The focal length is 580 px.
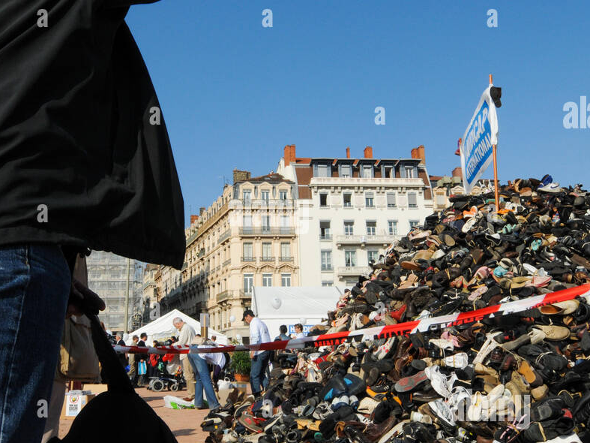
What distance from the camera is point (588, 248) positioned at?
28.2 ft

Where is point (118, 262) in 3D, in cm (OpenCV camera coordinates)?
(-2365, 550, 7656)

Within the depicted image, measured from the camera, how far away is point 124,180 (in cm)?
148

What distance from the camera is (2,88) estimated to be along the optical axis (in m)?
1.32

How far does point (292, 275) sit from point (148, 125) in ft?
196

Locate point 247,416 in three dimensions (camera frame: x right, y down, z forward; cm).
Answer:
(-66, 273, 800)

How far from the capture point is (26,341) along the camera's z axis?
1.19 metres

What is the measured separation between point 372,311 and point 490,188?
5.24m

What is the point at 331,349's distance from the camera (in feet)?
30.7

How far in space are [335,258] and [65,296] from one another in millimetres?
59827

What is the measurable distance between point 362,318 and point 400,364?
2.47 metres

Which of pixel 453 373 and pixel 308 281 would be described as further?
pixel 308 281

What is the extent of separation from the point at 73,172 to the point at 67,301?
300 millimetres

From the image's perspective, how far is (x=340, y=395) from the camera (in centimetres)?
691

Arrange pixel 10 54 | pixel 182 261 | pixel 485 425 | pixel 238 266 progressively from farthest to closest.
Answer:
pixel 238 266
pixel 485 425
pixel 182 261
pixel 10 54

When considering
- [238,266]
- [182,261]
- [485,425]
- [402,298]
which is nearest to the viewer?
[182,261]

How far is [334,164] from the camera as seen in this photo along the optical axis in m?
64.0

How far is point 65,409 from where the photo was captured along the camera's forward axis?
9424 millimetres

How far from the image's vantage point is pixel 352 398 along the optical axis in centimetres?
676

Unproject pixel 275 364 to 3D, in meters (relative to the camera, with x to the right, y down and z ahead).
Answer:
(-0.58, 4.21, 16.90)

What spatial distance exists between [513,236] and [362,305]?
2.58 metres

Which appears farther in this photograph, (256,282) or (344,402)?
(256,282)

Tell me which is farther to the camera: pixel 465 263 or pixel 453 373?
pixel 465 263
